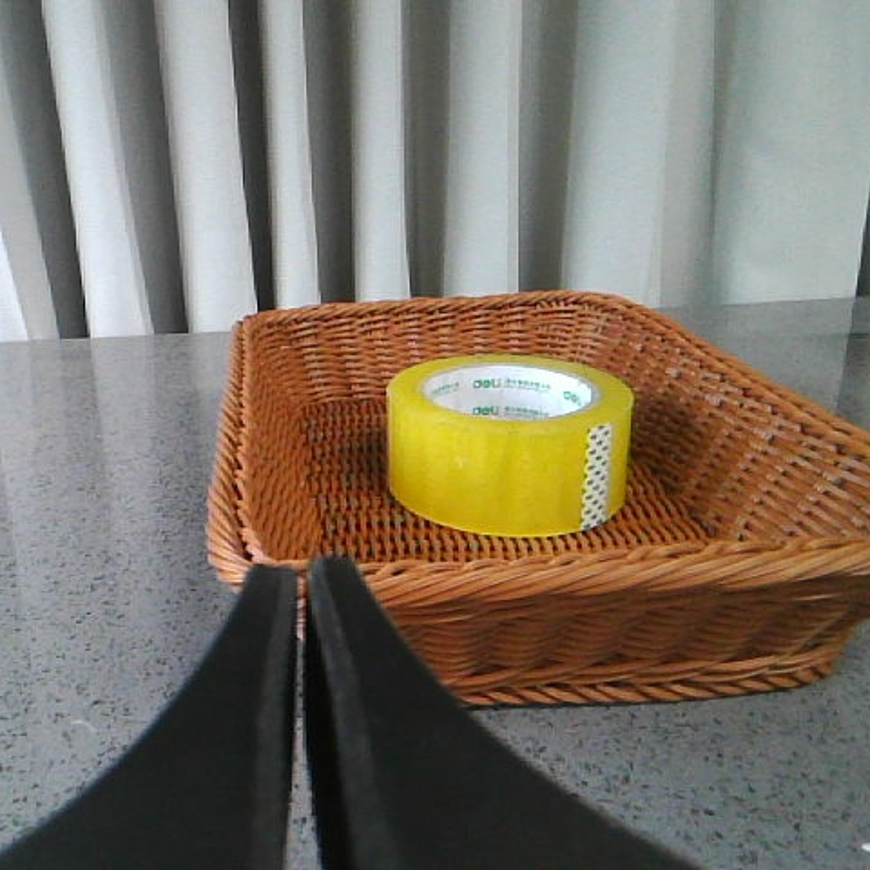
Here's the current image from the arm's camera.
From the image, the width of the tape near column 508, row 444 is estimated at 10.8 cm.
